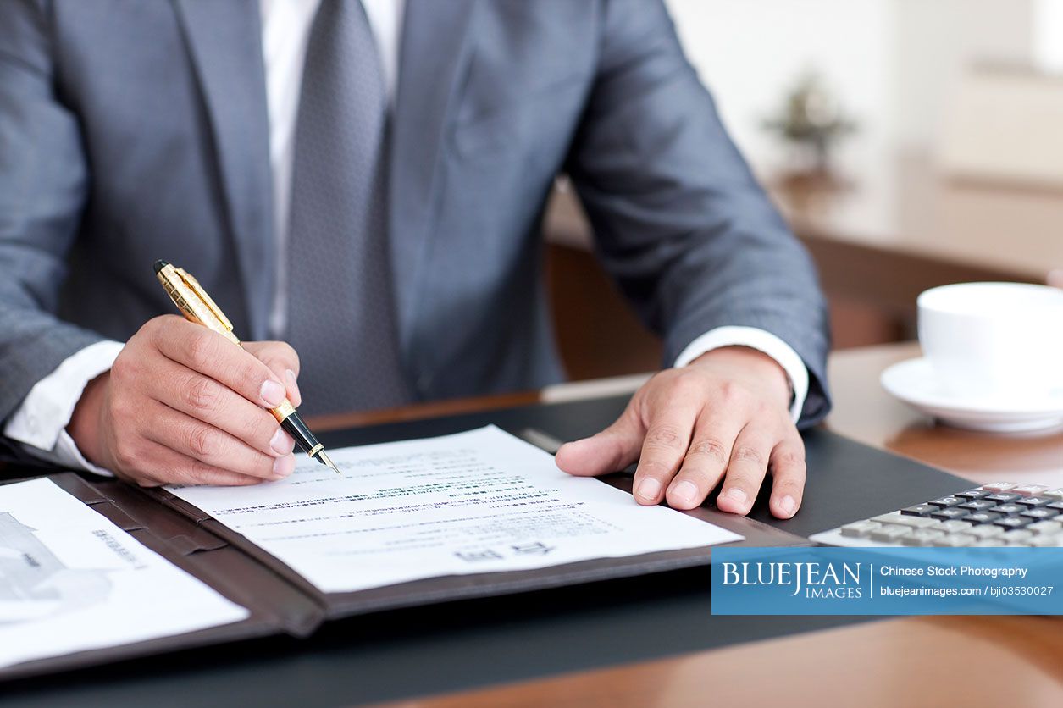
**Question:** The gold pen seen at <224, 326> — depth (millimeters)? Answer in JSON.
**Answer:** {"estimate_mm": 1029}

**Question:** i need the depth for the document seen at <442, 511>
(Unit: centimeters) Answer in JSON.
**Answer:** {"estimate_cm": 92.8}

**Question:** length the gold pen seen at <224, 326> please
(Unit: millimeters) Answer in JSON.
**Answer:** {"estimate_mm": 149}

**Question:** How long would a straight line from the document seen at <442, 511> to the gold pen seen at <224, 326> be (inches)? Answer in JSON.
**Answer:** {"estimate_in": 7.2}

